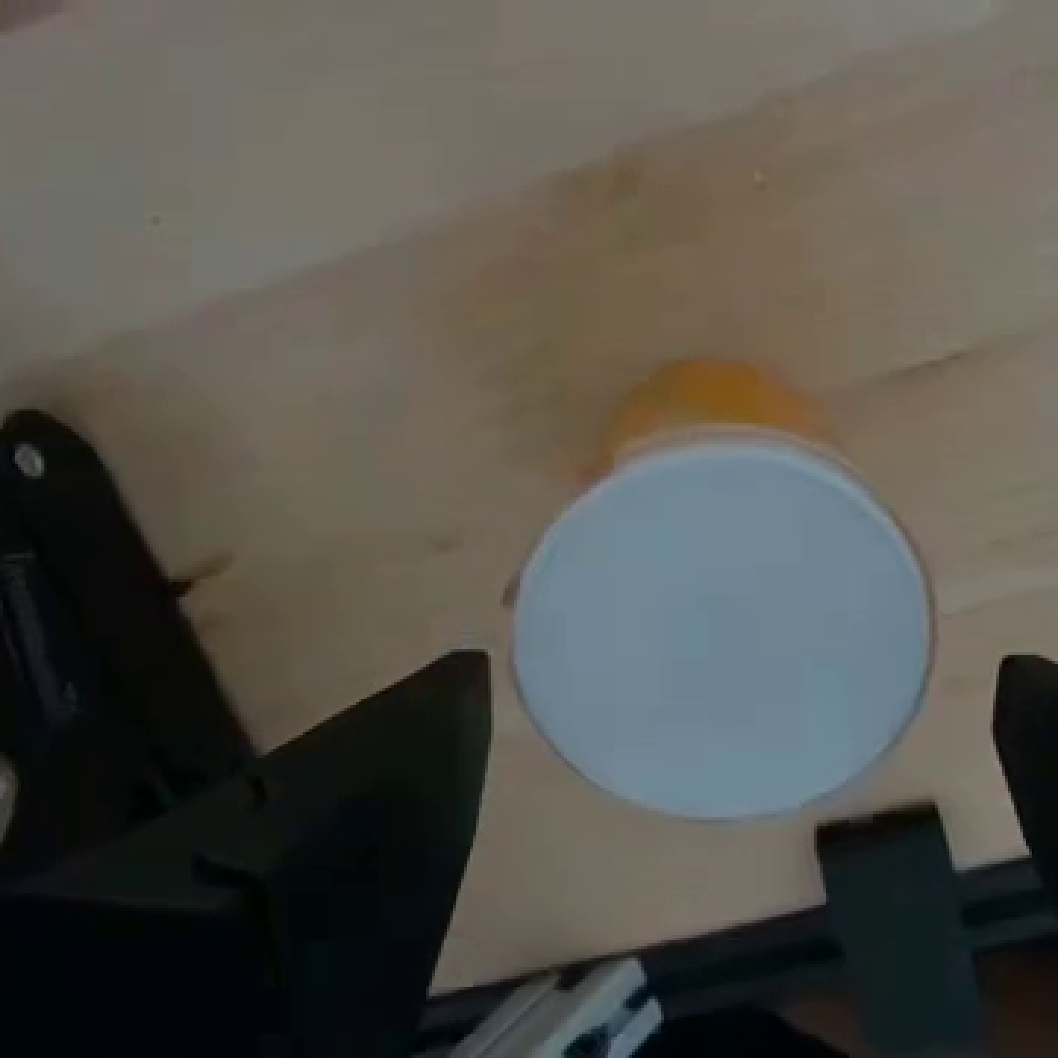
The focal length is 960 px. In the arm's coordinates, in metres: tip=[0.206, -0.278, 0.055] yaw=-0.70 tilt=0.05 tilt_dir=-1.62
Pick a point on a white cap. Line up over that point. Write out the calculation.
White cap: at (721, 653)
Where the gripper would land: (756, 704)
Offset right in the picture ~ -0.005 m
Offset up in the picture ~ 0.012 m
Picture right, in the arm's axes = (cos(yaw), sin(yaw)) = (cos(-0.70), sin(-0.70)) = (0.765, -0.644)
Picture up, in the arm's axes = (-sin(yaw), cos(yaw)) = (0.644, 0.765)
Move = offset right * picture right + offset up * picture up = -0.005 * (0.765, -0.644) + 0.012 * (0.644, 0.765) = (0.004, 0.012) m
New position = tip + move = (0.206, -0.278) + (0.004, 0.012) = (0.210, -0.266) m
Length of the move = sqrt(0.004**2 + 0.012**2) = 0.013 m
Lined up before the move (within 0.02 m)? 0.013 < 0.02, so yes
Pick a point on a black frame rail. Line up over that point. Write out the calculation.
Black frame rail: at (1000, 903)
Where the gripper would land: (756, 704)
Offset right in the picture ~ 0.059 m
Offset up in the picture ~ -0.084 m
Picture right, in the arm's axes = (cos(yaw), sin(yaw)) = (cos(-0.70), sin(-0.70)) = (0.765, -0.644)
Picture up, in the arm's axes = (-sin(yaw), cos(yaw)) = (0.644, 0.765)
Move = offset right * picture right + offset up * picture up = 0.059 * (0.765, -0.644) + (-0.084) * (0.644, 0.765) = (-0.009, -0.102) m
New position = tip + move = (0.206, -0.278) + (-0.009, -0.102) = (0.197, -0.380) m
Length of the move = sqrt((-0.009)**2 + (-0.102)**2) = 0.102 m
Lined up before the move (within 0.02 m)? 0.102 >= 0.02, so no
